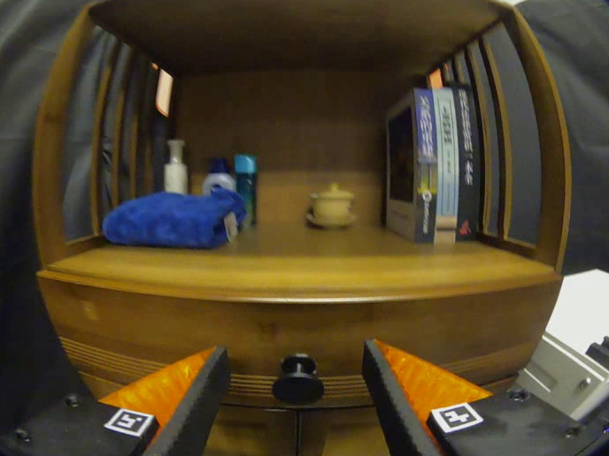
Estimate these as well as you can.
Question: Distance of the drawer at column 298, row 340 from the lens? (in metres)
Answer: Roughly 0.206 m.

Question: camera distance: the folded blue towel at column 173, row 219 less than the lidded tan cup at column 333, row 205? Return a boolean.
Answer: True

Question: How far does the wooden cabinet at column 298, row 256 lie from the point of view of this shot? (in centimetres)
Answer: The wooden cabinet at column 298, row 256 sits about 30.8 cm away.

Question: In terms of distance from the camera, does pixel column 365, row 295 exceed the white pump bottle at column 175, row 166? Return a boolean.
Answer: False

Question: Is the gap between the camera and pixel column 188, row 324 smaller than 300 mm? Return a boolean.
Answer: True

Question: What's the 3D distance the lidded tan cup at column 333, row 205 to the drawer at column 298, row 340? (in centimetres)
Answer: Straight line: 30.4 cm.

